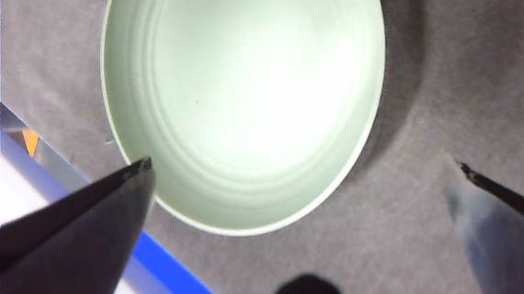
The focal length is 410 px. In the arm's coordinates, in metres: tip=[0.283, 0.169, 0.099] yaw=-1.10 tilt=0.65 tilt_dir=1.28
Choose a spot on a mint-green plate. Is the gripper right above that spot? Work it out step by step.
Mint-green plate: at (244, 34)
Going straight down, the gripper lands at: (385, 149)
Offset right in the picture ≈ -0.084 m
Offset up in the picture ≈ 0.065 m
Picture right, in the arm's axes = (cos(yaw), sin(yaw)) = (cos(-1.10), sin(-1.10)) = (0.454, -0.891)
Picture up, in the arm's axes = (-sin(yaw), cos(yaw)) = (0.891, 0.454)
Move = offset right × picture right + offset up × picture up = -0.084 × (0.454, -0.891) + 0.065 × (0.891, 0.454) = (0.020, 0.104) m
Goal = tip + move = (0.283, 0.169) + (0.020, 0.104) = (0.303, 0.273) m
Distance to move = √(0.020² + 0.104²) = 0.106 m
Lined up (within 0.02 m)? 0.106 ≥ 0.02, so no
